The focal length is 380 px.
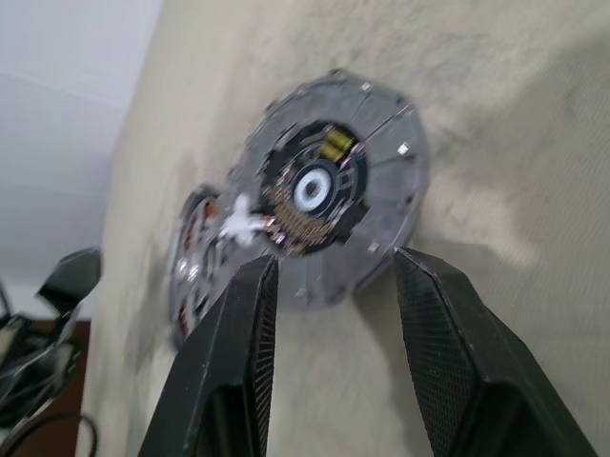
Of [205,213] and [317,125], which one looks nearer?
[317,125]

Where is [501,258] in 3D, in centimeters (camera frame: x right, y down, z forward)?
(5.2, 0.8, 9.6)

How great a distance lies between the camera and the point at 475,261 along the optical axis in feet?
0.33

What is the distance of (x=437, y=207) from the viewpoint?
0.369ft

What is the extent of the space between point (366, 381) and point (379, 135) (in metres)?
0.08

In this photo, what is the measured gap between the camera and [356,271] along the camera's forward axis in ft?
0.39

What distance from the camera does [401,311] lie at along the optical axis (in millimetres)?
91

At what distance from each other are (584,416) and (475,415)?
0.04 metres

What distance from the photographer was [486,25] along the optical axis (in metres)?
0.11

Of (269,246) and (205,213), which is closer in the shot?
(269,246)

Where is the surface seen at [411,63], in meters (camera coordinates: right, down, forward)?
(0.038, -0.057, 0.129)

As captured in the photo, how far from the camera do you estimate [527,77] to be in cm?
9.6

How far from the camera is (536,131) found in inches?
3.68

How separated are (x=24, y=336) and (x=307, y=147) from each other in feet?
0.81

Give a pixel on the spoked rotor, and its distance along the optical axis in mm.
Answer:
[328, 195], 132 mm

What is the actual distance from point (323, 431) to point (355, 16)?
168 mm

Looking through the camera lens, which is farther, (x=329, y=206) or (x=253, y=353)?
(x=329, y=206)

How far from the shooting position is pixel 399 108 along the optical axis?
0.389ft
